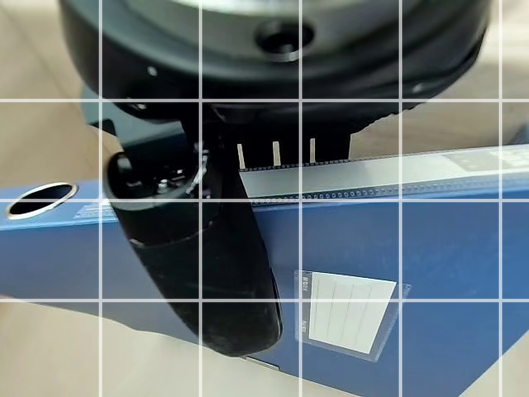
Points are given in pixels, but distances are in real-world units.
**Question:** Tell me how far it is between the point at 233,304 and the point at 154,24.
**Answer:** 7.1 centimeters.

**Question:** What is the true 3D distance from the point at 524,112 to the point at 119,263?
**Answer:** 24.3 centimeters.

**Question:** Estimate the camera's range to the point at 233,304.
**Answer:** 7.7 centimeters.

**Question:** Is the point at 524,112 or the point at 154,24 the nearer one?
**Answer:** The point at 154,24.

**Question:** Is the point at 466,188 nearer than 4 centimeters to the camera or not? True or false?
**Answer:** False.

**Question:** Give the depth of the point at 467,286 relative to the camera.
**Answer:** 10.2 centimeters.

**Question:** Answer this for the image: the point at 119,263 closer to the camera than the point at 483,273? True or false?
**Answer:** False.

